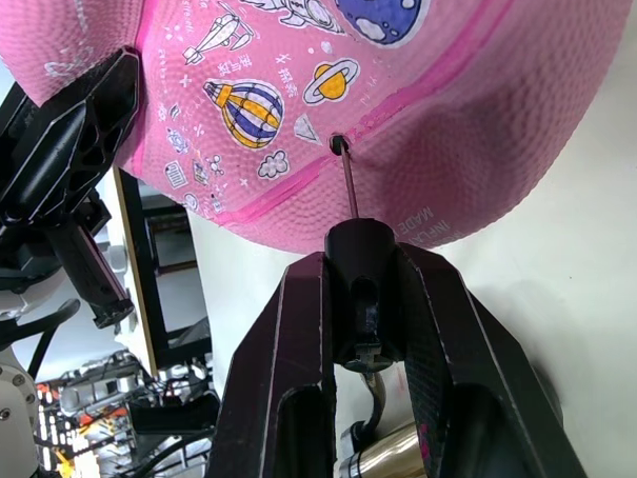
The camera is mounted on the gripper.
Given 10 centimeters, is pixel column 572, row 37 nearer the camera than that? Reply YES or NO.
YES.
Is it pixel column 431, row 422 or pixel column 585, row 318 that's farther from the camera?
Pixel column 585, row 318.
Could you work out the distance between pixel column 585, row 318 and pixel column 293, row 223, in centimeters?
~11.2 centimeters.
